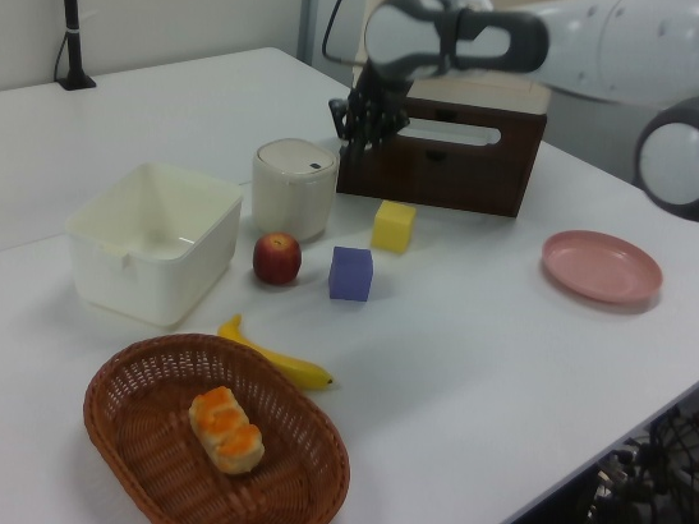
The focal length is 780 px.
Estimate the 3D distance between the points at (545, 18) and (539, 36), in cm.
1.9
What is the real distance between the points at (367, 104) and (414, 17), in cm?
26.2
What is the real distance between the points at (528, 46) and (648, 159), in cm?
18.4
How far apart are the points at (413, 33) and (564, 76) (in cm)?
18.4
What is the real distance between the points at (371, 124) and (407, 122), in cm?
5.5
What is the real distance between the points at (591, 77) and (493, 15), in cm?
11.9
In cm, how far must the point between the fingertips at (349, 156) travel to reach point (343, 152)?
2.2
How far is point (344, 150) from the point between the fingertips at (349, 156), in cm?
2.5
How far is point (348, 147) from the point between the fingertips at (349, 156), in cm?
3.2
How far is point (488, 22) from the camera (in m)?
0.806
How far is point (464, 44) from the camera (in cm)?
83.0
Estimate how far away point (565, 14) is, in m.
0.765
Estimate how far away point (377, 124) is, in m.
1.163
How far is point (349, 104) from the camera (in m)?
1.138
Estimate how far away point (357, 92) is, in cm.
112.6
